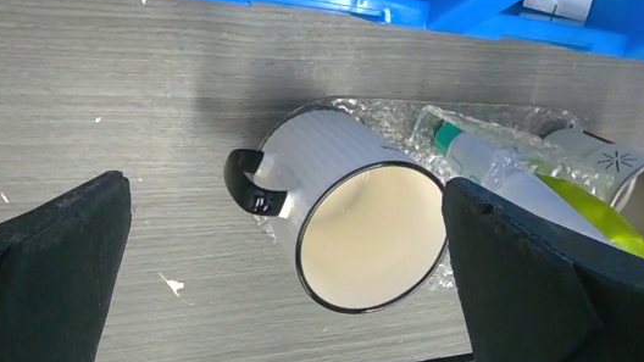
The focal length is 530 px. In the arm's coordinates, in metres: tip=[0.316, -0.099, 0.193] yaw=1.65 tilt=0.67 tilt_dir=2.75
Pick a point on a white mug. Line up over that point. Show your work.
White mug: at (334, 218)
Going straight down, the gripper lands at: (188, 70)
Offset right in the image ≈ 0.092 m
Offset up in the image ≈ -0.107 m
Image right, in the arm's axes = (cos(yaw), sin(yaw)) = (cos(1.65), sin(1.65)) = (-0.079, 0.997)
Image up, in the arm's axes = (-sin(yaw), cos(yaw)) = (-0.997, -0.079)
Move = offset right * image right + offset up * image up = 0.092 * (-0.079, 0.997) + (-0.107) * (-0.997, -0.079) = (0.099, 0.100) m
Goal = tip + move = (0.316, -0.099) + (0.099, 0.100) = (0.415, 0.001) m
Distance to move = sqrt(0.099^2 + 0.100^2) = 0.141 m
Already lined up (within 0.02 m)? 0.141 >= 0.02, so no
